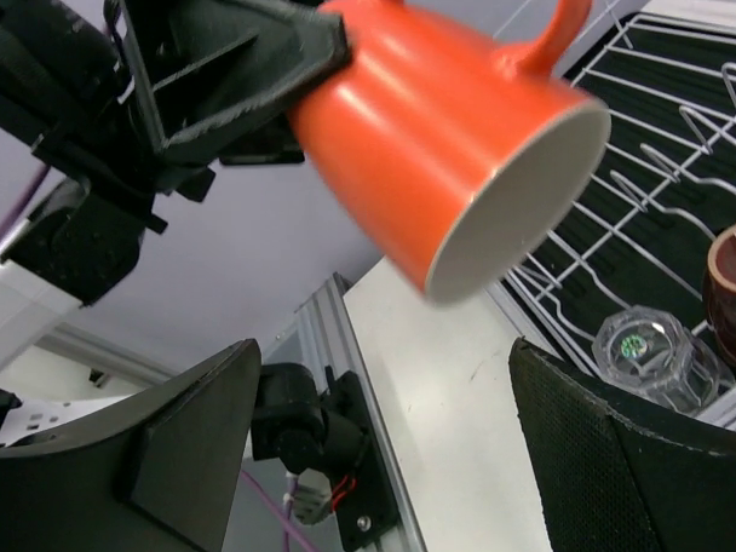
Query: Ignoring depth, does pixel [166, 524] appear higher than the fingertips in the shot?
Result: no
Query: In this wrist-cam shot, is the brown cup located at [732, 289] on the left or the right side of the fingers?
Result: right
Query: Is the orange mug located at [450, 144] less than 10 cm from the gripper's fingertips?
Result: yes
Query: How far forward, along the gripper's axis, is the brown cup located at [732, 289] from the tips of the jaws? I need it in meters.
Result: 0.057 m
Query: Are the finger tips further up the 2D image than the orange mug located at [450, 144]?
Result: no
